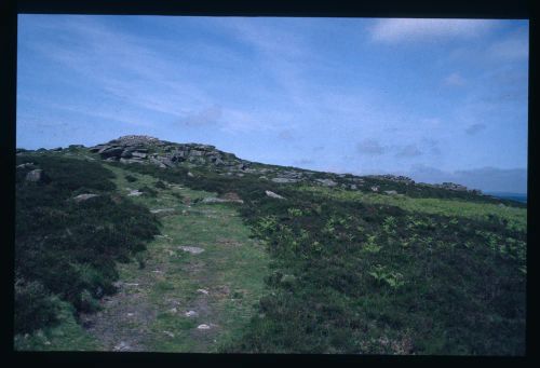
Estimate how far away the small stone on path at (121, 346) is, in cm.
617.4
